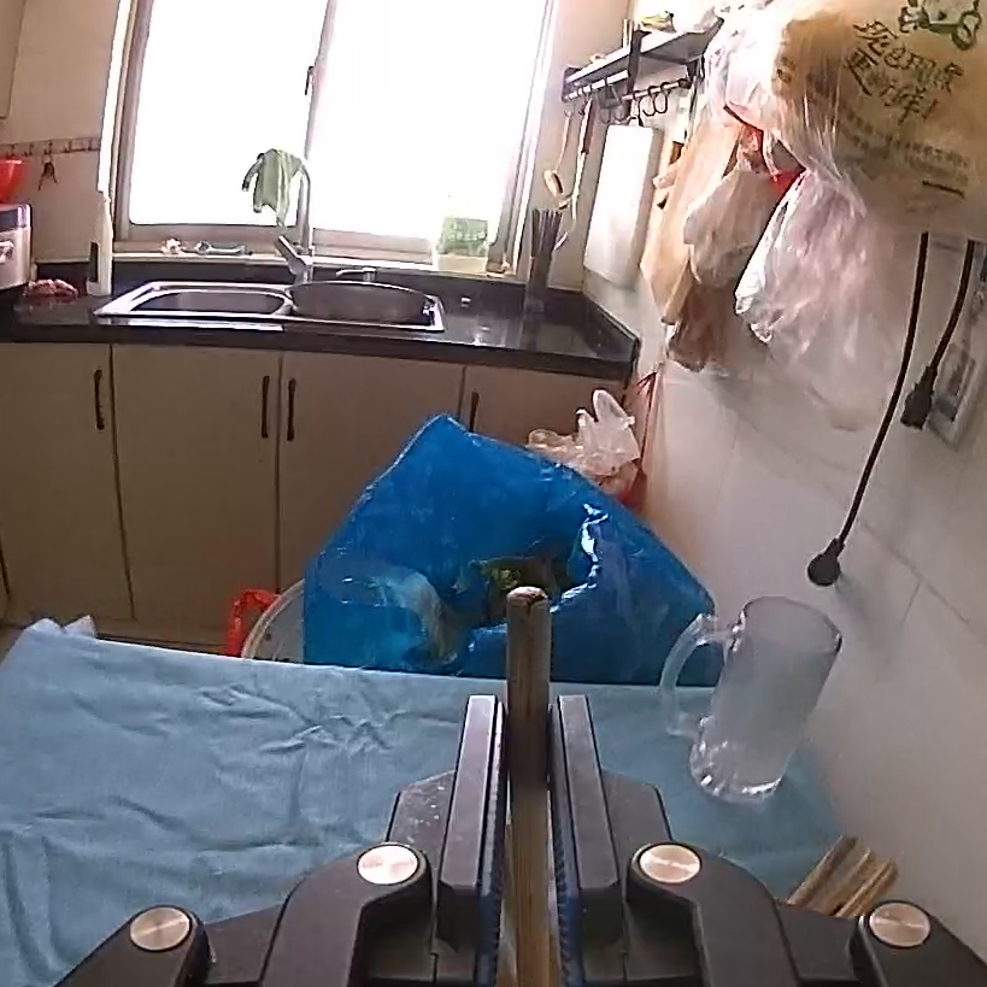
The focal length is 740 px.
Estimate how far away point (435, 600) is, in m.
0.864
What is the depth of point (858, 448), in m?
0.736
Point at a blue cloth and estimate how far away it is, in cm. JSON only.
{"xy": [103, 783], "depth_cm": 44.2}
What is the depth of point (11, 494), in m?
1.400
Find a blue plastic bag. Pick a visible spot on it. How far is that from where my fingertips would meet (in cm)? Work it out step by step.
Where the fingertips would meet: at (526, 720), depth ≈ 13.1 cm
Blue plastic bag: at (398, 593), depth ≈ 83.1 cm
Ahead = object depth - fingertip depth = 83.1 - 13.1 = 70.0 cm
Right of the fingertips ≈ -14.7 cm
Down from the fingertips ≈ 4.0 cm
Total distance = sqrt(ahead^2 + right^2 + down^2) = sqrt(70.0^2 + (-14.7)^2 + 4.0^2) = 71.6 cm
